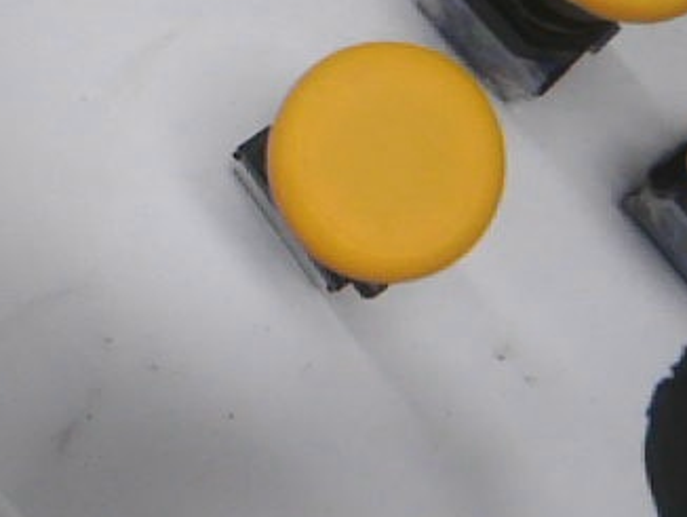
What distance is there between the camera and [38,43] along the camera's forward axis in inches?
8.80

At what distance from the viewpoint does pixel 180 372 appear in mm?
227

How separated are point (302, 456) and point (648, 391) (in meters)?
0.081

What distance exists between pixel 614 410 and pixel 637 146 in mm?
62

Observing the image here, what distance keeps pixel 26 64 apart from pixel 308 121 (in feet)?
0.307

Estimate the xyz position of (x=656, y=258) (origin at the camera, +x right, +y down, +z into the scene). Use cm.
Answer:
(7.3, 0.0, 24.6)

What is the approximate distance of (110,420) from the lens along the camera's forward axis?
22.4 centimetres

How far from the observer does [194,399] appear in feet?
0.745

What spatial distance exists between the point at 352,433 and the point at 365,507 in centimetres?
1.6

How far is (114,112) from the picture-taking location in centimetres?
22.6

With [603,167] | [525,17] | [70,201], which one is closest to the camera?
[525,17]

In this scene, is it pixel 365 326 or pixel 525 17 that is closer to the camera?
pixel 525 17

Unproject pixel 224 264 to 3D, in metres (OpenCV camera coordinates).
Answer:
(-0.026, 0.001, 0.229)

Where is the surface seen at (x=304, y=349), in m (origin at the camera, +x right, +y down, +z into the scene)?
(-0.009, 0.020, 0.232)

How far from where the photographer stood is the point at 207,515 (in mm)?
227

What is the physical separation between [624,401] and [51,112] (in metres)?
0.145

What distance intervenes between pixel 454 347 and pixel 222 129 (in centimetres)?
7.2

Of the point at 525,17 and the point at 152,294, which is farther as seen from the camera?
the point at 152,294

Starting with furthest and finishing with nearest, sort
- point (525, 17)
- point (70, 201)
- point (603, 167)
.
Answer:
point (603, 167) > point (70, 201) > point (525, 17)

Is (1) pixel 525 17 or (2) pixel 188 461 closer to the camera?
(1) pixel 525 17

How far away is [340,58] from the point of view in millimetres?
161

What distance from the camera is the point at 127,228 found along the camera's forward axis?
0.226 metres

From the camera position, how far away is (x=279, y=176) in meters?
0.159
